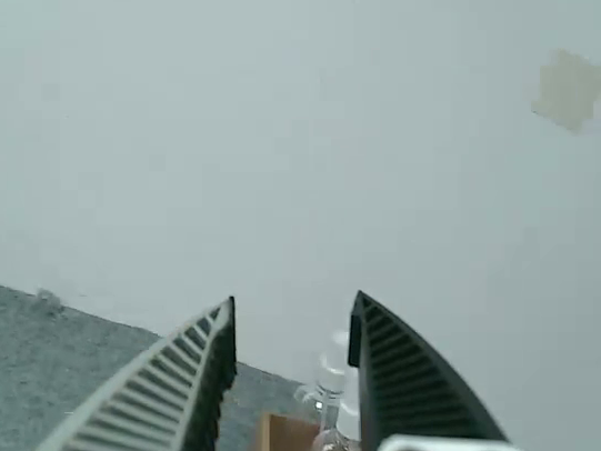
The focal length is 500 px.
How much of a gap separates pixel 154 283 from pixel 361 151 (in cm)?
28.6

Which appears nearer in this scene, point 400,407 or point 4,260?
point 400,407

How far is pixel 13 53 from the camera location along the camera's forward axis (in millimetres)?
525

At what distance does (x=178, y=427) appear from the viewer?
0.281 feet

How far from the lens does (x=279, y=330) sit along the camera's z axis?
23.72 inches

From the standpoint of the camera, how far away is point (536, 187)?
528mm

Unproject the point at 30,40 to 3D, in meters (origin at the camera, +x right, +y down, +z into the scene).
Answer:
(-0.281, -0.192, 0.518)

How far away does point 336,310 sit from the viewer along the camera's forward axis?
0.592 meters

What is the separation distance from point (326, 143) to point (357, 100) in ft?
0.178

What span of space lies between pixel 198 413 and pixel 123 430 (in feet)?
0.047

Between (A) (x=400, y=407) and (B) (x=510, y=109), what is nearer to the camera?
(A) (x=400, y=407)

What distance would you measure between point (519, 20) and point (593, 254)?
0.257 meters

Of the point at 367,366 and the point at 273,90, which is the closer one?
the point at 367,366

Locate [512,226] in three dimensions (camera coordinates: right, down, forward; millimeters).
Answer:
(227, 1, 544)

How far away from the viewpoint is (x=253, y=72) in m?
0.516

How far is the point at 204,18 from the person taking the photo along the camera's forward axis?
0.507 meters

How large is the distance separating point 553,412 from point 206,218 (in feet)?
1.557

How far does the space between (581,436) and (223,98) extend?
0.580m

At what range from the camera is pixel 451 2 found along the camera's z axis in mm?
481

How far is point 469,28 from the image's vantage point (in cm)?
48.6

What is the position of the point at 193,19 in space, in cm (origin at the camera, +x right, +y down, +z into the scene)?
(-10.8, -20.8, 50.7)
